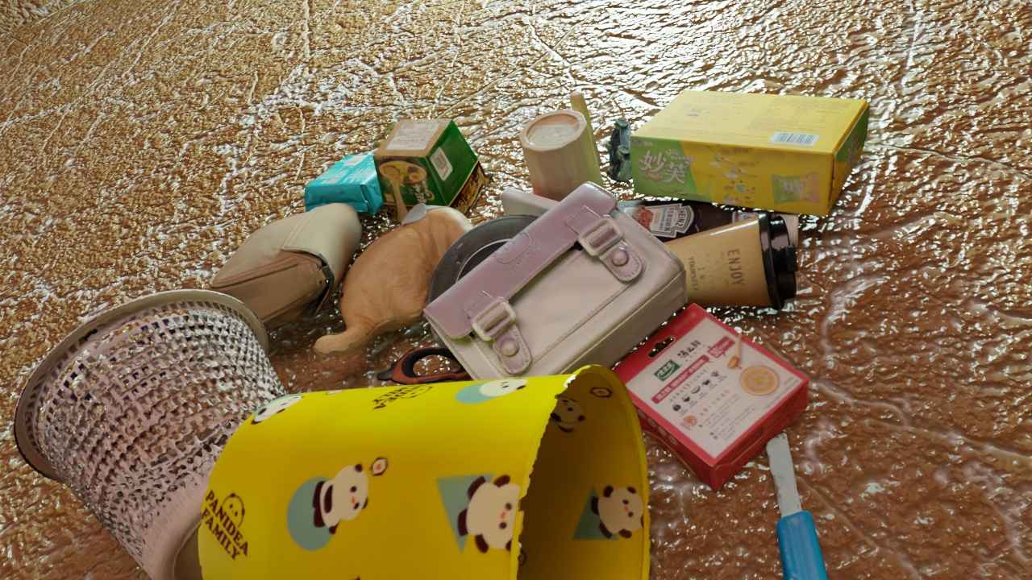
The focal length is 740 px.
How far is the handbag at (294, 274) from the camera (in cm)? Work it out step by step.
Endpoints: (351, 206), (256, 315)
True size ≈ 16.8 cm
Size in the image = sqrt((351 - 256)^2 + (315 - 206)^2) = 145 px
Depth = focal length * true size / size in the image = 740 * 16.8 / 145 = 85.7 cm
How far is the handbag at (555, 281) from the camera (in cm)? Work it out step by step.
Endpoints: (468, 374), (645, 229)
True size ≈ 20.2 cm
Size in the image = sqrt((645 - 468)^2 + (374 - 229)^2) = 229 px
Depth = focal length * true size / size in the image = 740 * 20.2 / 229 = 65.3 cm
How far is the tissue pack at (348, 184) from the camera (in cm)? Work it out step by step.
Endpoints: (304, 193), (381, 193)
True size ≈ 10.2 cm
Size in the image = 381 - 304 = 77 px
Depth = focal length * true size / size in the image = 740 * 10.2 / 77 = 98.0 cm
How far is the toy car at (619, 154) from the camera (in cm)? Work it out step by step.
Endpoints: (619, 118), (619, 182)
True size ≈ 7.8 cm
Size in the image = 182 - 118 = 64 px
Depth = focal length * true size / size in the image = 740 * 7.8 / 64 = 90.2 cm
